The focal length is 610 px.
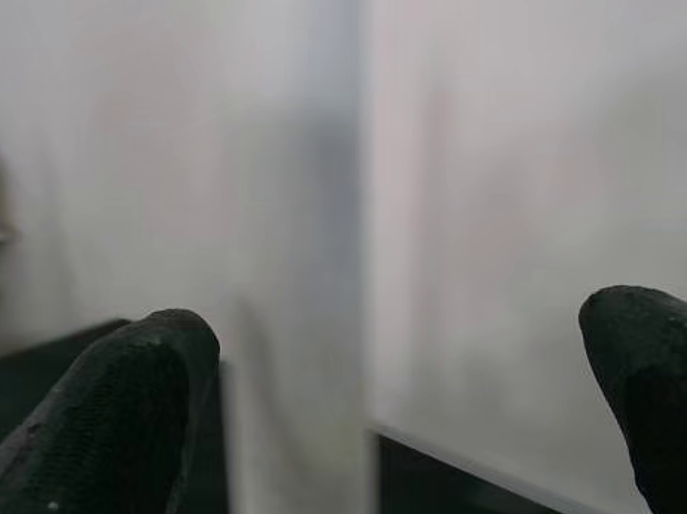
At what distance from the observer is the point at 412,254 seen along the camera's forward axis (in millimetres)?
570

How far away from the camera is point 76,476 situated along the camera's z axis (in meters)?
0.063

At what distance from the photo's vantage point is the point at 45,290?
957 mm

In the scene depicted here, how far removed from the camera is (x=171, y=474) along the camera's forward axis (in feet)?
0.253

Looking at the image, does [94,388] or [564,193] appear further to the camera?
[564,193]

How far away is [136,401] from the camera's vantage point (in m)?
0.074

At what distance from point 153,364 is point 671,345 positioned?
66 millimetres

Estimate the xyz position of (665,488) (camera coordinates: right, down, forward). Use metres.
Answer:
(0.039, 0.028, 0.073)

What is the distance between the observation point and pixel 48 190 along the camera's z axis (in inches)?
35.14

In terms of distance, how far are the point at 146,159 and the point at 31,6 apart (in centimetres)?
28.2

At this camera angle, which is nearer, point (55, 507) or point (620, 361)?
point (55, 507)

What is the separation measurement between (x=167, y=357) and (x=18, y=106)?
95.1cm

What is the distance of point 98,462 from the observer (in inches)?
2.56

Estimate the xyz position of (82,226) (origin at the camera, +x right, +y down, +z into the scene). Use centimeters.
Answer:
(-36.5, -4.4, 86.6)

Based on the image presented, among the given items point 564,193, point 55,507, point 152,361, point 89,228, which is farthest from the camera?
point 89,228

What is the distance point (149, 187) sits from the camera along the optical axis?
780 millimetres

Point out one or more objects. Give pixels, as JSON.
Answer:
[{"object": "blurred leg", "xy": [304, 272]}]

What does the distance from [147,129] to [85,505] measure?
29.81 inches
